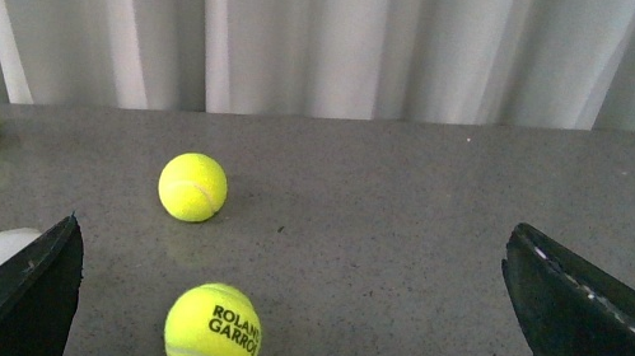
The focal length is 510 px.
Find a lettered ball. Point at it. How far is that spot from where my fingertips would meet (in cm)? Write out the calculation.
Where the fingertips would meet: at (283, 234), depth ≈ 10.0 cm
Lettered ball: at (213, 336), depth ≈ 31.9 cm
Ahead = object depth - fingertip depth = 31.9 - 10.0 = 21.9 cm
Right of the fingertips ≈ -2.7 cm
Down from the fingertips ≈ 11.4 cm
Straight-line distance = √(ahead² + right² + down²) = √(21.9² + (-2.7)² + 11.4²) = 24.8 cm
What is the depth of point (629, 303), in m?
0.074
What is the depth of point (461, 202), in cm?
54.3
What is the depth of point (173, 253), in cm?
46.4
